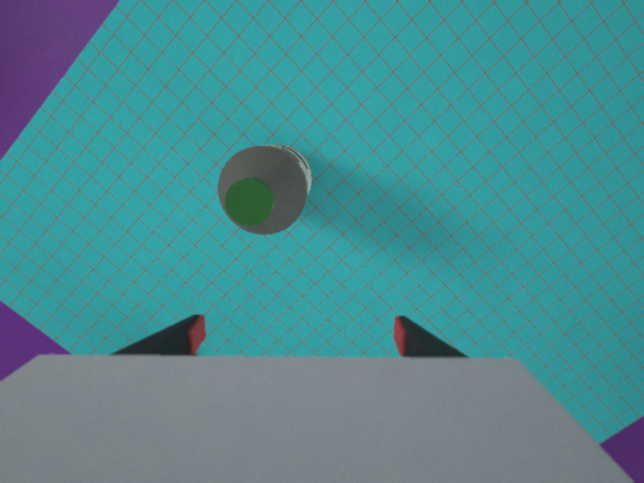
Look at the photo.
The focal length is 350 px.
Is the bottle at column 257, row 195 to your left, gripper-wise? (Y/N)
Y
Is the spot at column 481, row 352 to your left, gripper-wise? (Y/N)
N
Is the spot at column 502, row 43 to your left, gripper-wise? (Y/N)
N
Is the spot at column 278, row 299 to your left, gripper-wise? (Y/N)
Y
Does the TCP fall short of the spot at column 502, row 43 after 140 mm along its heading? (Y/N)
Y
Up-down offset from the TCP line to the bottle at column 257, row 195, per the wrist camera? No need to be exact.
up 43 mm
